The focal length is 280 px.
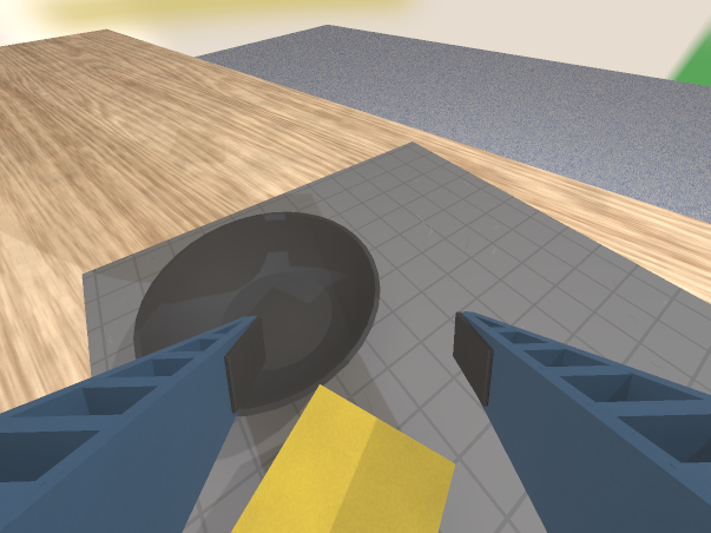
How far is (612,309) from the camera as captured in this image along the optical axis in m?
0.196

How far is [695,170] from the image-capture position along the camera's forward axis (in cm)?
169.9

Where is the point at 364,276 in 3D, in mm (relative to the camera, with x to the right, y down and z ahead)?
(6, 6, 183)

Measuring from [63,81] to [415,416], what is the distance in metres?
0.856

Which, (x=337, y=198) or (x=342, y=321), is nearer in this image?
(x=342, y=321)

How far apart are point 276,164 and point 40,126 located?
1.294ft

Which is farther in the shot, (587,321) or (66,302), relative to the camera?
(66,302)

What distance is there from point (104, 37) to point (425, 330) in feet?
3.987

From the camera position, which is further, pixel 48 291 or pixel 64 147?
pixel 64 147

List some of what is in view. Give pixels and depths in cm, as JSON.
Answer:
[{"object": "block", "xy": [347, 484], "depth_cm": 9.1}, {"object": "bowl", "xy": [277, 283], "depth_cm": 21.4}]

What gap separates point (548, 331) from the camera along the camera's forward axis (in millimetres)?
186

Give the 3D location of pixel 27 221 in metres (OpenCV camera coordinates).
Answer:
(-0.324, -0.045, 0.277)

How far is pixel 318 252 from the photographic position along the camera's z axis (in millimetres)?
215

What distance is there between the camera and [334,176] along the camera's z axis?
1.029 feet

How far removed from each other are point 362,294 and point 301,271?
0.207 feet

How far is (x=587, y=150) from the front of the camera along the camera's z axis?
1885 millimetres

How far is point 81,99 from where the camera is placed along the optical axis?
1.594ft

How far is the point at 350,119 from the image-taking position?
1.343 feet
